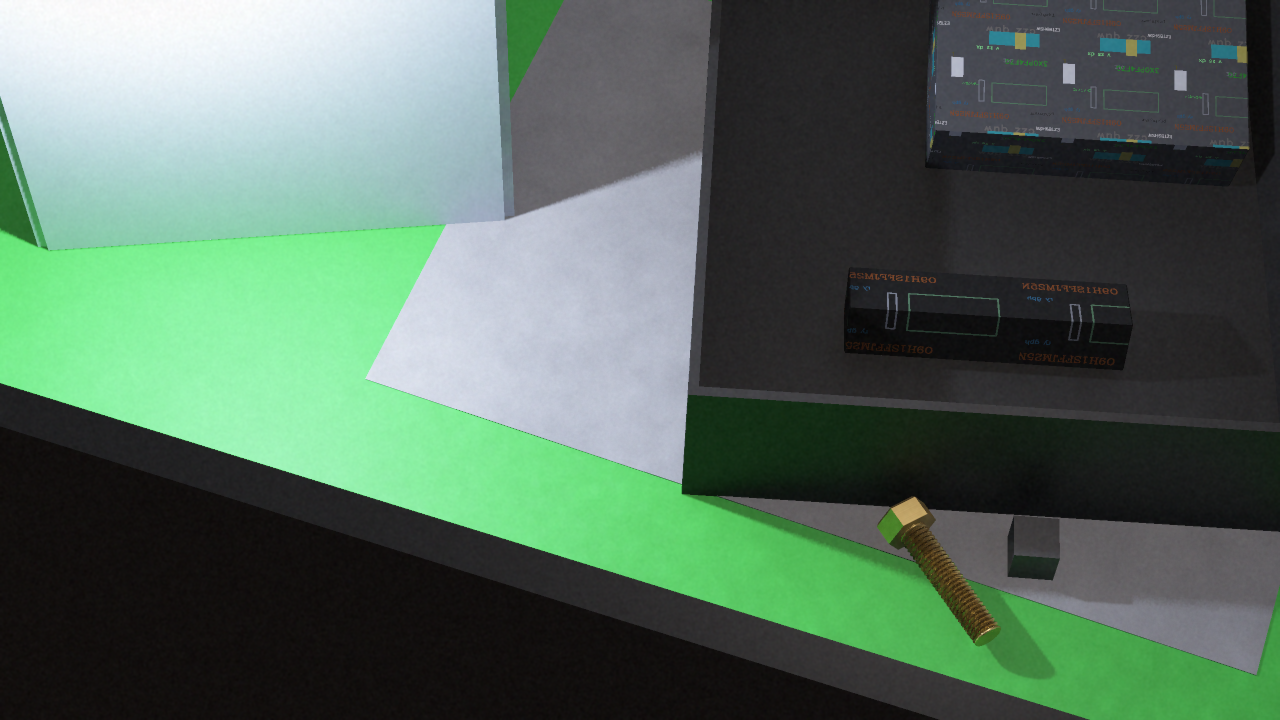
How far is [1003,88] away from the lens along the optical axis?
5.524 feet

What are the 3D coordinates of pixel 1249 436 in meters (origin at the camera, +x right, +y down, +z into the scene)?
(0.371, 0.047, 1.481)

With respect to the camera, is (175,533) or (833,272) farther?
(833,272)

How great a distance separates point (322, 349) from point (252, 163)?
0.435 feet

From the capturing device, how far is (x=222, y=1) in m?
1.487

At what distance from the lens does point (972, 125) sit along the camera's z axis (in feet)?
5.491

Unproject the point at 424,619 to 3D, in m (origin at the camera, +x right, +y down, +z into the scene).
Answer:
(-0.094, 0.113, 1.064)

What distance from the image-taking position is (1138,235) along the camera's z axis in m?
1.700

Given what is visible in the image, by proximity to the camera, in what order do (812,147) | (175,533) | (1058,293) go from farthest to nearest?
(812,147)
(1058,293)
(175,533)

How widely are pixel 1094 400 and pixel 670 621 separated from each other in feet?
2.269

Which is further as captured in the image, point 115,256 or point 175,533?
point 115,256

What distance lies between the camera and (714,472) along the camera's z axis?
1.556m

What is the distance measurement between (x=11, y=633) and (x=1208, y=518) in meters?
0.760

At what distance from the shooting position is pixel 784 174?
1724 mm

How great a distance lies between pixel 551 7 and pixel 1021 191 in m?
0.376

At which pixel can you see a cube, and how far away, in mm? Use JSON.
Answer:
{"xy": [1033, 547], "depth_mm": 1531}

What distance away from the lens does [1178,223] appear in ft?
5.599

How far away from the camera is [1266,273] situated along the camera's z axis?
1.680 m
